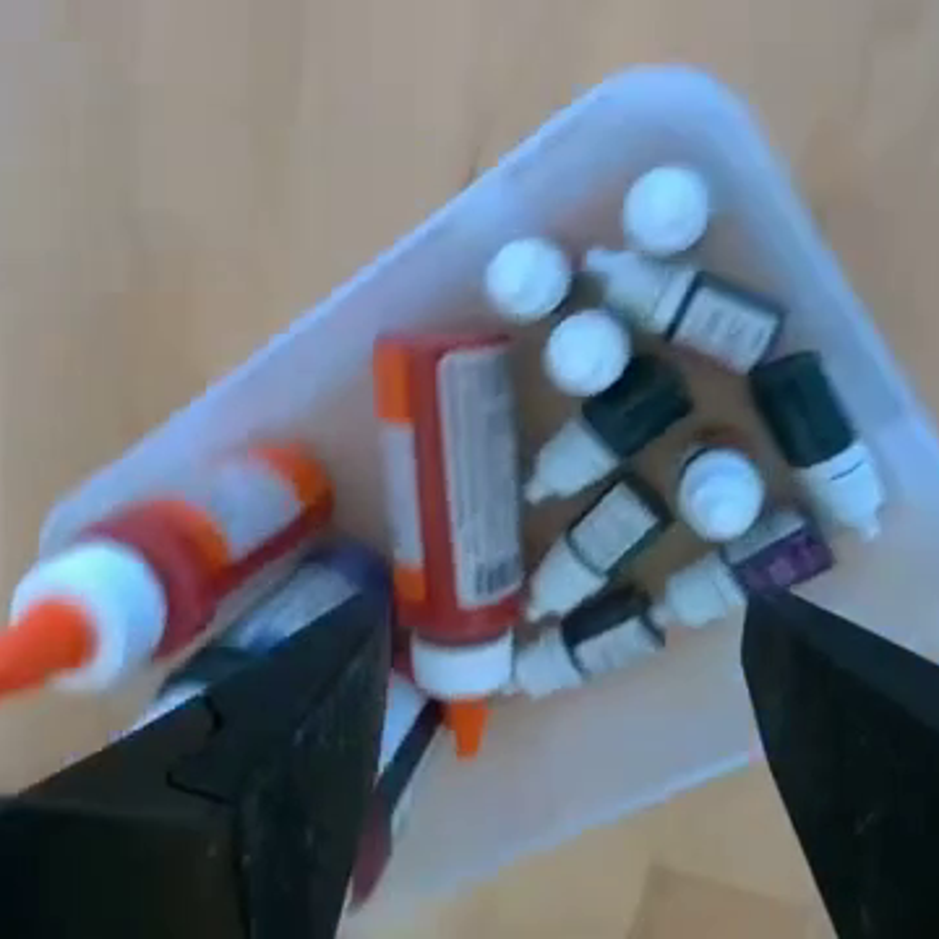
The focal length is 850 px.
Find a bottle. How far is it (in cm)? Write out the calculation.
Position in the image: (679, 301)
Edges: (585, 263), (772, 344)
Apparent size = sqrt((772 - 585)^2 + (344 - 263)^2) = 204 px
True size: about 4.9 cm
Distance from the camera = focal length * true size / apparent size = 850 * 4.9 / 204 = 20.4 cm
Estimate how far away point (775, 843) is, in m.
0.252
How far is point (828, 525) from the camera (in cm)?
22.1
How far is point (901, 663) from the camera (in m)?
0.081
